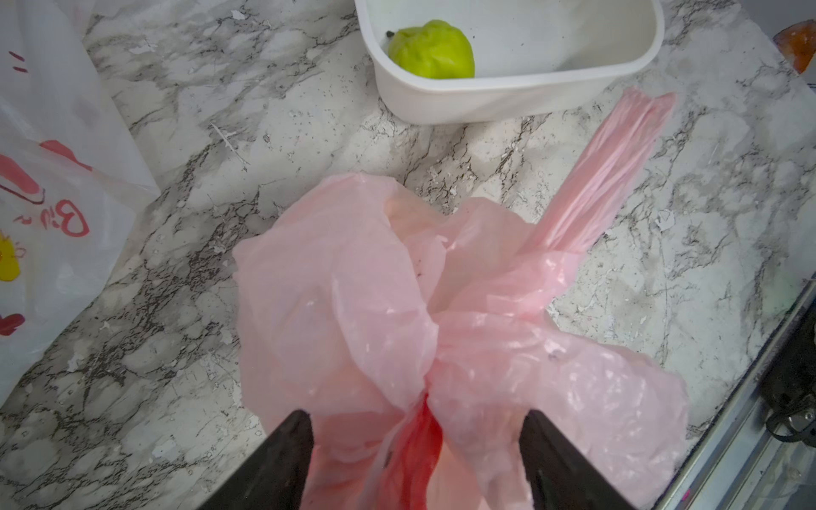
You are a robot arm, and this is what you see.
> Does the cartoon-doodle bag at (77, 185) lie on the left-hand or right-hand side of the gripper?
left
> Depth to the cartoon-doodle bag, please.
around 189 millimetres
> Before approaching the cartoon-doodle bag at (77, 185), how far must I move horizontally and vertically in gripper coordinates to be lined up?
left by 221 millimetres, up by 44 millimetres
